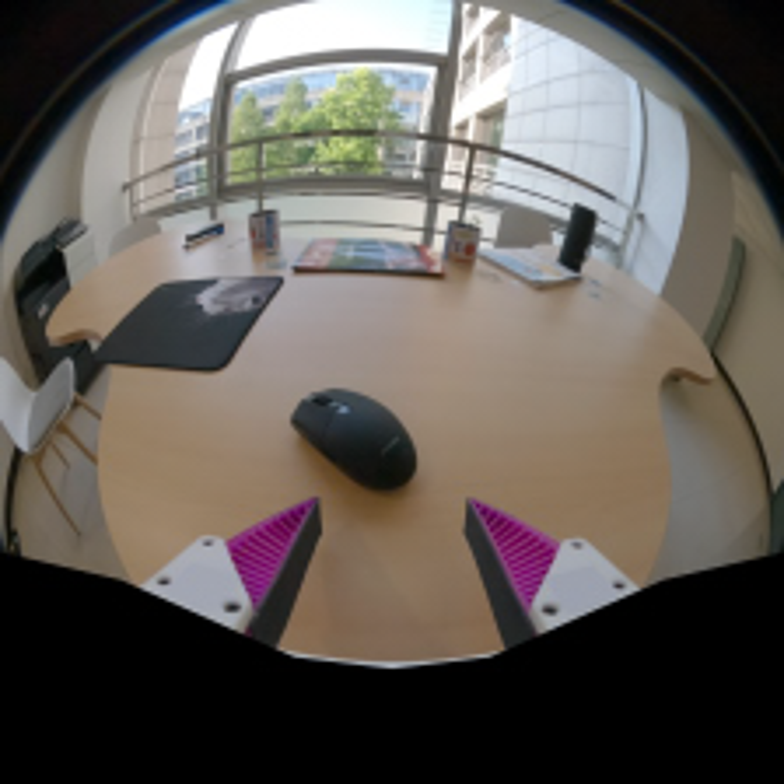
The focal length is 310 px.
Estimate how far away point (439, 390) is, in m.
0.309
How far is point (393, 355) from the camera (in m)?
0.344
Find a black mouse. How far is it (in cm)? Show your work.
Location: (355, 432)
Opposite edges: (337, 461), (382, 407)
Size in the image = √((382 - 337)² + (461 - 407)²) = 70 px
Real size ≈ 5.2 cm
Distance = focal length × real size / size in the image = 310 × 5.2 / 70 = 23.0 cm
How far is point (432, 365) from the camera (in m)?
0.337
